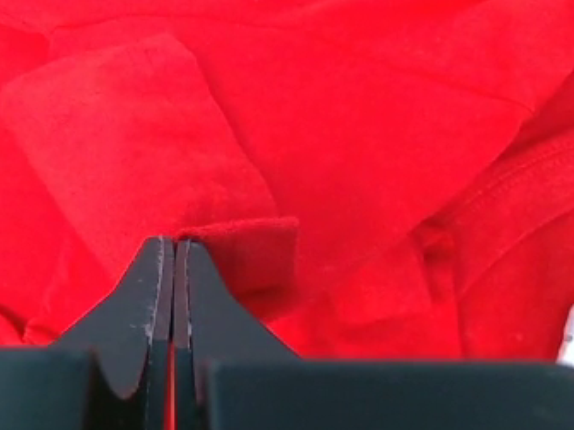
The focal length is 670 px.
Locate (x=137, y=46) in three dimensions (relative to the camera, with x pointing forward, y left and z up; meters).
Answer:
(0.277, 0.064, 0.072)

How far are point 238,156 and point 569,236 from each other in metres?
0.12

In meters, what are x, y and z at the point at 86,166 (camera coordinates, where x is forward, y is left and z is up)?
(0.220, 0.068, 0.016)

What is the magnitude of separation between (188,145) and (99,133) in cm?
3.2

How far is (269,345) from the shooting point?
3.54 inches

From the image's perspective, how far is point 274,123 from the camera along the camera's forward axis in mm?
277

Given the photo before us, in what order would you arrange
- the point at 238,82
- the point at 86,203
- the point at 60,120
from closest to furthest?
the point at 86,203 < the point at 60,120 < the point at 238,82

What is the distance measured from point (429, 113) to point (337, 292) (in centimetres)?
7.8

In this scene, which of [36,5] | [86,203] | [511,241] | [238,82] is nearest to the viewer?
[86,203]

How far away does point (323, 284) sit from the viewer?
0.26 metres

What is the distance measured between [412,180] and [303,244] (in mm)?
48

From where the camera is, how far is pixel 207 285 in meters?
0.11

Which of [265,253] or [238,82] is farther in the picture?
[238,82]

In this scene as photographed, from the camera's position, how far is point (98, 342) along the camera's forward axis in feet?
0.29

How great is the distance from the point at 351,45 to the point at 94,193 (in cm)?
12.7

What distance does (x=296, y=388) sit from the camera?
1.38 inches

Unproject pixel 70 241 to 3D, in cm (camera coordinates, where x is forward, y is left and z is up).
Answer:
(29.3, 9.7, -1.2)

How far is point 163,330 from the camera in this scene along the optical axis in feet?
0.31

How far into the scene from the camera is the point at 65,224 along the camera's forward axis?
0.970 ft

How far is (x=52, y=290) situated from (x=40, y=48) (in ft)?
0.40

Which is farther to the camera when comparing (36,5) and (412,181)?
(36,5)

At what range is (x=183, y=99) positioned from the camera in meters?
0.26

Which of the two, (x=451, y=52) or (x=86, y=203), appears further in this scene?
(x=451, y=52)
